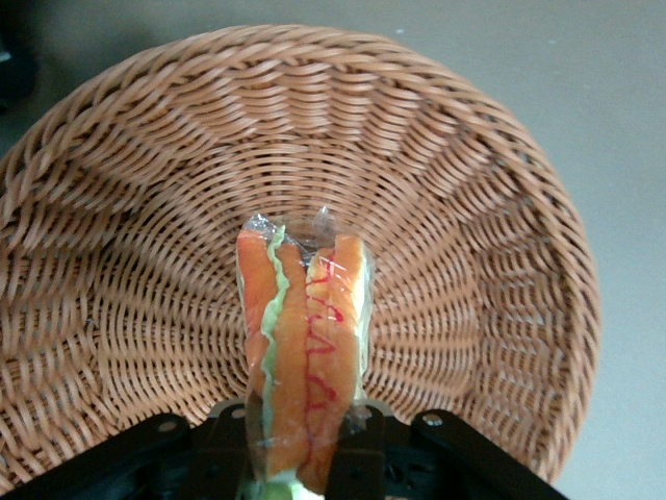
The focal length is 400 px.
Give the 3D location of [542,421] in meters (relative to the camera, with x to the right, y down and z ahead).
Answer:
(0.106, 0.085, 0.206)

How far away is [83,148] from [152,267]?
0.067 metres

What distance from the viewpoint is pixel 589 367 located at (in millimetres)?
195

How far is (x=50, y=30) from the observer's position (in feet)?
0.651

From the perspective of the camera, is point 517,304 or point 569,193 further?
point 569,193

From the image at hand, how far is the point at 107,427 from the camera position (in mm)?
217

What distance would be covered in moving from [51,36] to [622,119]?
0.315 metres

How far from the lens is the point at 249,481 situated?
0.303 ft

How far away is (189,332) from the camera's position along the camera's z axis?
0.214m

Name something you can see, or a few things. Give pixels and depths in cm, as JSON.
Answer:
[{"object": "basket", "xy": [489, 208], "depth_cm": 20.3}, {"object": "sandwich", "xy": [302, 354], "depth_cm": 11.8}]

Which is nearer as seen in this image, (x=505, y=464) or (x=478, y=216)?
(x=505, y=464)

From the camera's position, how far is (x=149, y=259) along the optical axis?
0.207 metres

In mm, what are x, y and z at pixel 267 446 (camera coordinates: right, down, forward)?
(-17, 49, 103)

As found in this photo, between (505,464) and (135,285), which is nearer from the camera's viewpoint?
(505,464)

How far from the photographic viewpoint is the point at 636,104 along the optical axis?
238mm

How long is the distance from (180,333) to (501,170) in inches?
7.09

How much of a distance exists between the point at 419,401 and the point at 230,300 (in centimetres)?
12.3

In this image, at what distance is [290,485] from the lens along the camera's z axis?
100 mm
